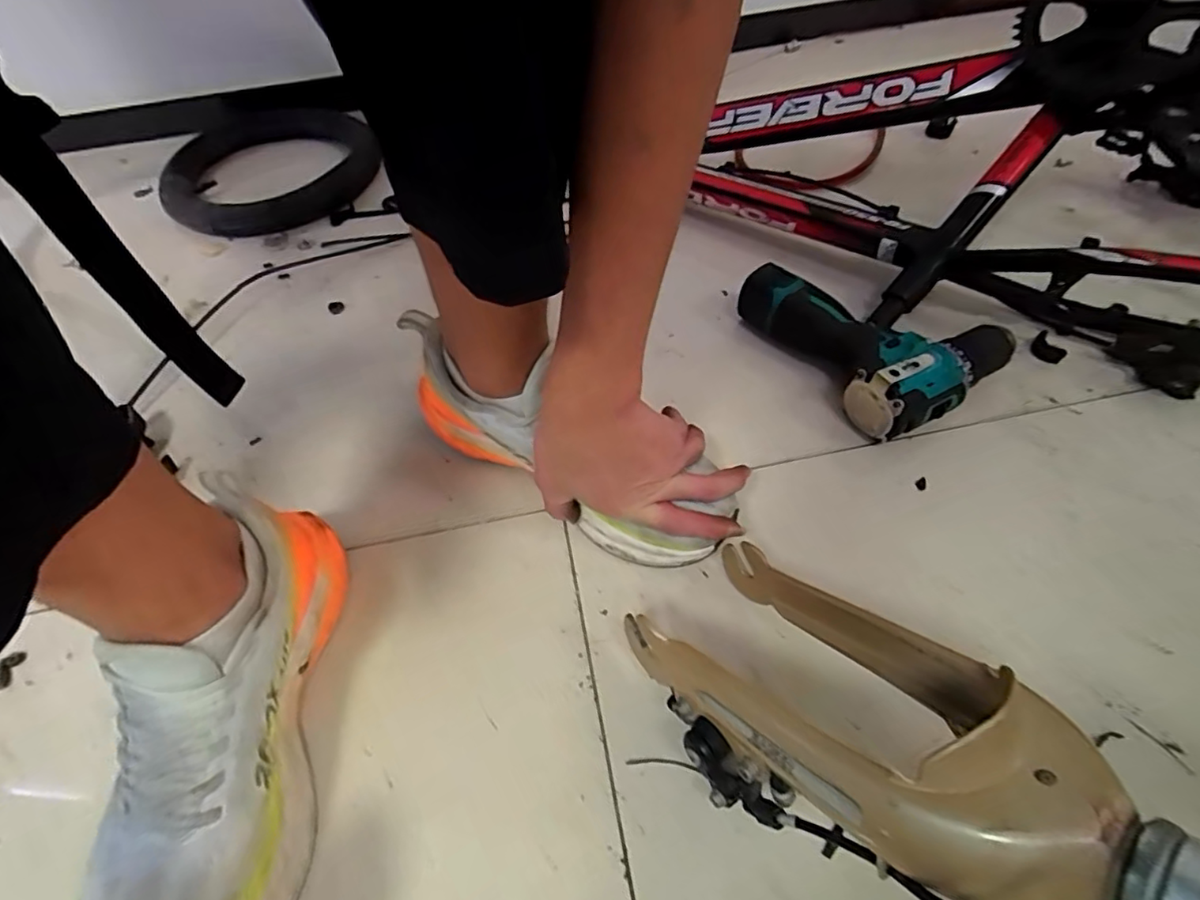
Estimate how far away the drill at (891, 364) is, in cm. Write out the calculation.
Endpoints: (740, 292), (1005, 366)
Physical size ≈ 24.7 cm
Apparent size = √((1005 − 740)² + (366 − 292)²) = 275 px
Focal length ≈ 580 px
Depth = focal length × physical size ÷ apparent size = 580 × 24.7 ÷ 275 = 52.1 cm
